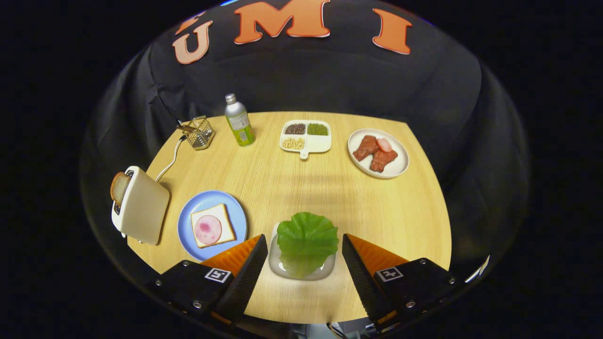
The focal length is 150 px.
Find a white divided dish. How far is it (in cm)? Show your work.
Position in the image: (317, 142)
Endpoints: (279, 139), (331, 139)
Size in the image = 331 - 279 = 52 px
True size ~ 16.2 cm
Depth = focal length * true size / size in the image = 150 * 16.2 / 52 = 46.7 cm
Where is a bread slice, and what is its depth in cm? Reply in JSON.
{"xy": [218, 211], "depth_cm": 30.9}
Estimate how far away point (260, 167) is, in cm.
41.6
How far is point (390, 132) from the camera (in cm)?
52.0
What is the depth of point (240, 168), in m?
0.42
